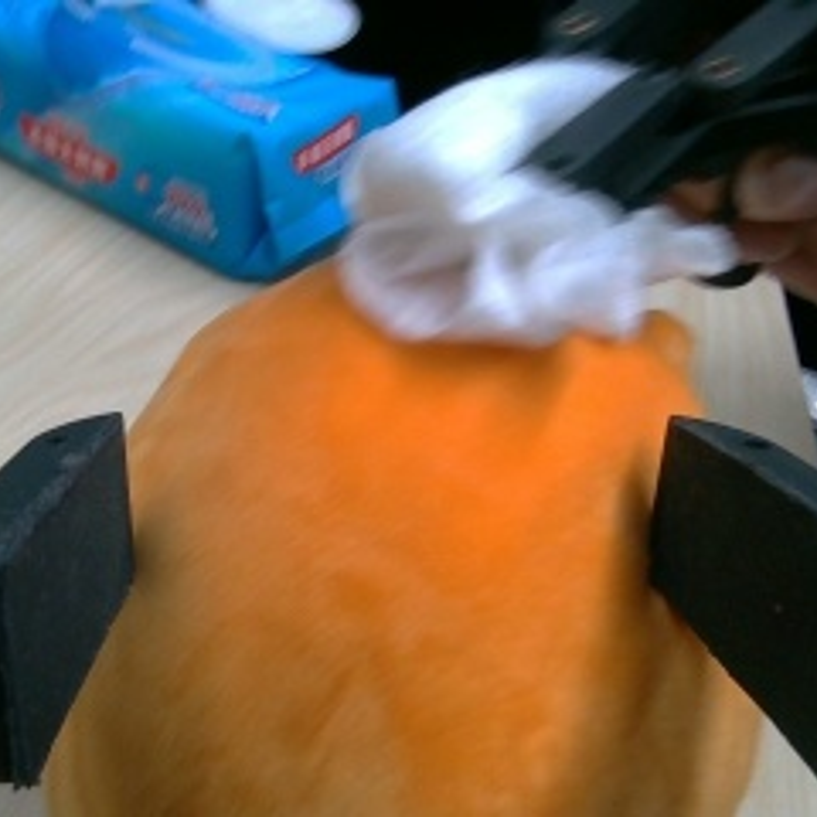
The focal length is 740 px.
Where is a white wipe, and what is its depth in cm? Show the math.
Pixel: (505, 257)
Edges: (437, 98), (576, 328)
Size in the image = sqrt((576 - 437)^2 + (328 - 98)^2) = 269 px
Real size ≈ 4.0 cm
Depth = focal length * real size / size in the image = 740 * 4.0 / 269 = 11.0 cm
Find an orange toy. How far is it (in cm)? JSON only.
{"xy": [399, 645], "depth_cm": 9.0}
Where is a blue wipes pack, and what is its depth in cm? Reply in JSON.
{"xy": [192, 127], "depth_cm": 28.3}
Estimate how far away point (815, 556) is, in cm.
6.9
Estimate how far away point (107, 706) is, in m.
0.090
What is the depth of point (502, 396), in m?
0.109
